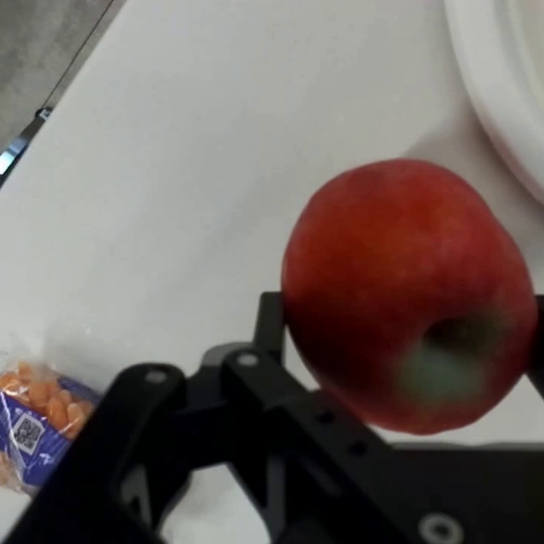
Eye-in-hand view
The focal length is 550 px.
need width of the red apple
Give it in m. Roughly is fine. 0.06 metres
